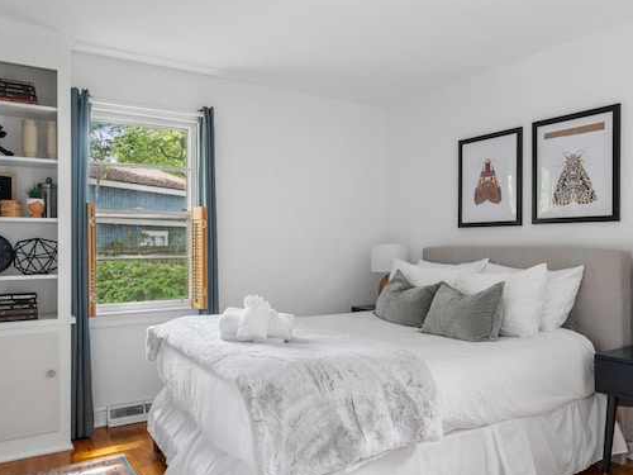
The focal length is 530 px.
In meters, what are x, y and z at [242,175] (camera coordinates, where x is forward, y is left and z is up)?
(4.43, 0.61, 0.51)

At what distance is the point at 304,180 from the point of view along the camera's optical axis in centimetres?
475

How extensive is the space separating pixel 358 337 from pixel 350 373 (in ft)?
2.58

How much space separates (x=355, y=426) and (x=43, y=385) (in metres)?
2.27

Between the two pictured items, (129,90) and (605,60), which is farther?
(129,90)

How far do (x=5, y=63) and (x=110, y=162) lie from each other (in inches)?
35.3

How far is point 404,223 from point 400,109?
108 cm

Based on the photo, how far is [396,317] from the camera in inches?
140

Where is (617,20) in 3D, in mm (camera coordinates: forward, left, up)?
(3191, -1811, 1303)

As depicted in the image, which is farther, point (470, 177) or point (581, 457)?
point (470, 177)

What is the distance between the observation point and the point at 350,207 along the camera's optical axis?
501 cm

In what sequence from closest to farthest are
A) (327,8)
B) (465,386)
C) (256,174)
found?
(465,386)
(327,8)
(256,174)

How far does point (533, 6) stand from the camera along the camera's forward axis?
301 centimetres

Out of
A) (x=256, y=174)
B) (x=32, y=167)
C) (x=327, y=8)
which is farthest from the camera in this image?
(x=256, y=174)

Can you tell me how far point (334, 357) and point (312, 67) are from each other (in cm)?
257

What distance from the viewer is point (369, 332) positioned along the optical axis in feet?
10.6

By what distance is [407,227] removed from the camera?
16.1ft

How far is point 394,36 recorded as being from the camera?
137 inches

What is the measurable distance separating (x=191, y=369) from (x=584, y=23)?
302 cm

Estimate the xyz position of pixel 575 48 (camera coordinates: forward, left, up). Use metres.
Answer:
(3.47, -1.70, 1.23)

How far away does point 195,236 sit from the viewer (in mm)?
4118

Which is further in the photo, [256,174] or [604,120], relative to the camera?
[256,174]

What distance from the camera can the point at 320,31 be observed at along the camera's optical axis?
11.2 feet
